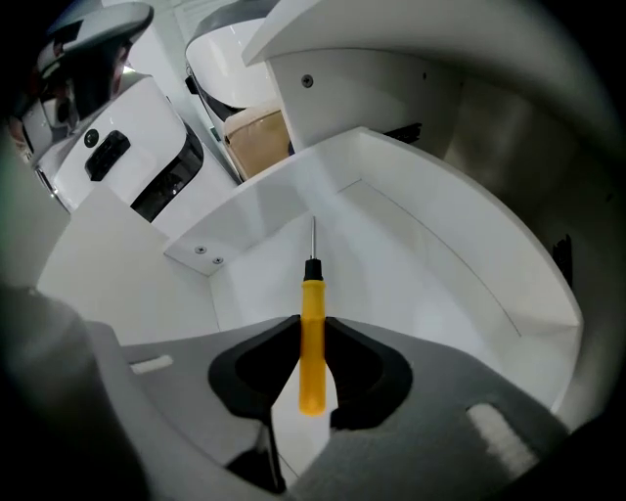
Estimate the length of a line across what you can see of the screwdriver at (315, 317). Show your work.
True span ~ 1.8 cm
Edge pixels: (300, 317), (325, 318)
Span in pixels = sqrt((325 - 300)**2 + (318 - 317)**2) = 25 px
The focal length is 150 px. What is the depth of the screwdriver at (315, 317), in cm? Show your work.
Distance = focal length * true span / span in pixels = 150 * 1.8 / 25 = 10.8 cm
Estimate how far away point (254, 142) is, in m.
0.225
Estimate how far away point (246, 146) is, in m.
0.224
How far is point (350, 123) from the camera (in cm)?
16.4
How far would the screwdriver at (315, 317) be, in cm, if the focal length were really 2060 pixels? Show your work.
Distance = focal length * true span / span in pixels = 2060 * 1.8 / 25 = 148.3 cm
